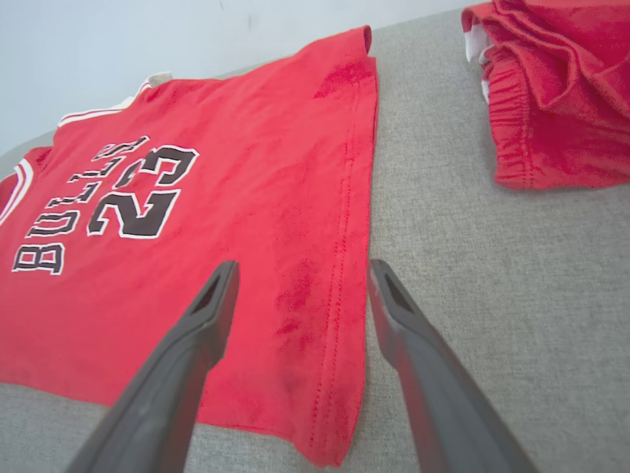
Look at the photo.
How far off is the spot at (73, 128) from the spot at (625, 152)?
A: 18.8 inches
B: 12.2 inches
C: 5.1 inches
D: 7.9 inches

A

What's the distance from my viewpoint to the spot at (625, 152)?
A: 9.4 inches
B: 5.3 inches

B

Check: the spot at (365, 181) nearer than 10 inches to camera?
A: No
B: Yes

B

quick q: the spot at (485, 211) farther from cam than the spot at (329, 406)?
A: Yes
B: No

A

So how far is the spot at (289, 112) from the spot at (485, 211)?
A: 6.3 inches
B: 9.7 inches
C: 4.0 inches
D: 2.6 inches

A

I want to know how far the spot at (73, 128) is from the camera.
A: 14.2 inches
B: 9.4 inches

A

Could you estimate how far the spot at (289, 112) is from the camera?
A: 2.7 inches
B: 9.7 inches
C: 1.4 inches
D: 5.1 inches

B

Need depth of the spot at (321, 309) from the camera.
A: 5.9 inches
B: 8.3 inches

A

